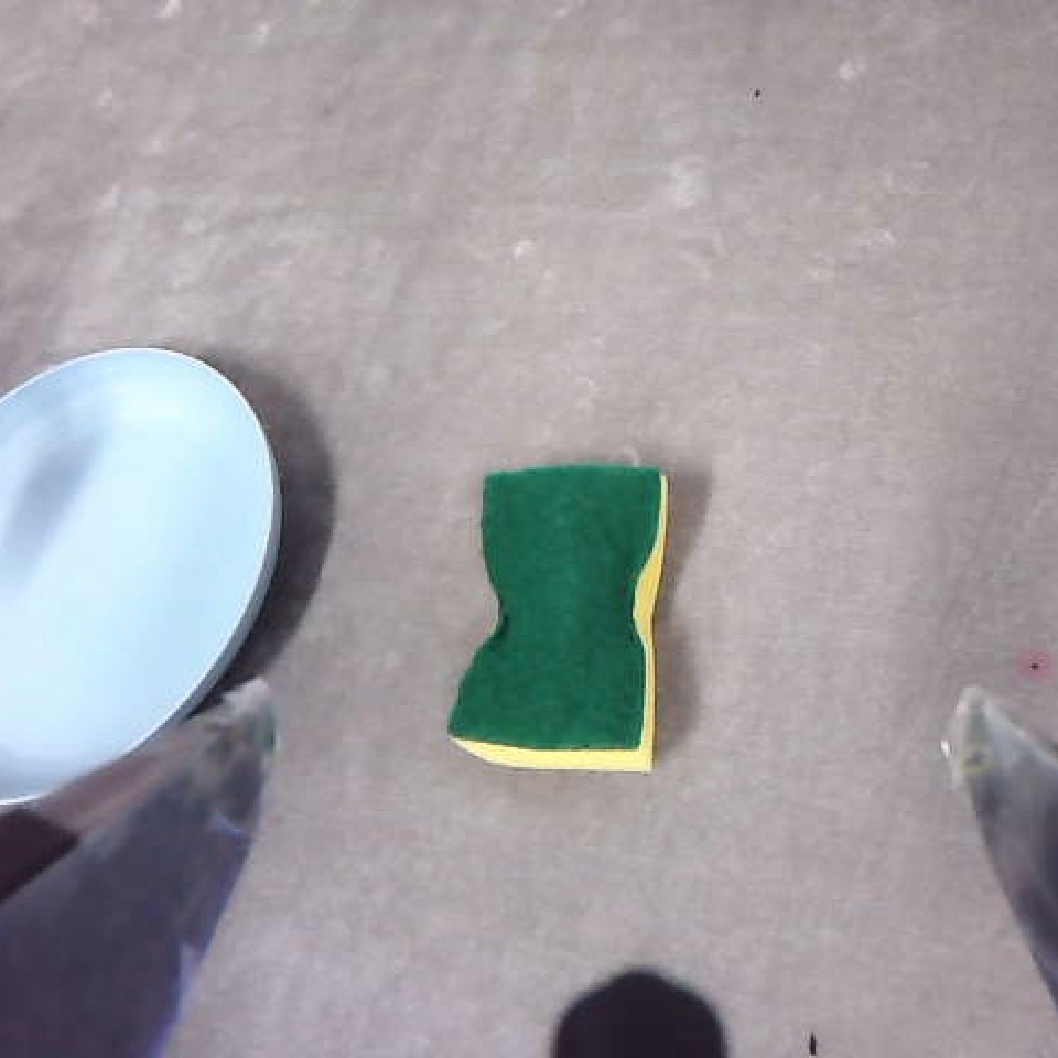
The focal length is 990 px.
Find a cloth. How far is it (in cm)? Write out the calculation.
Position in the image: (558, 616)
Endpoints: (549, 768), (568, 466)
Apparent size = √((568 - 549)² + (768 - 466)²) = 303 px
Real size ≈ 10.4 cm
Depth = focal length · real size / apparent size = 990 · 10.4 / 303 = 34.0 cm
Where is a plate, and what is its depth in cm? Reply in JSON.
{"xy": [80, 569], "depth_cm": 43.7}
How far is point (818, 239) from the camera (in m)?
0.404
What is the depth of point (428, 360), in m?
0.436
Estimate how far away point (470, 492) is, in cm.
40.3
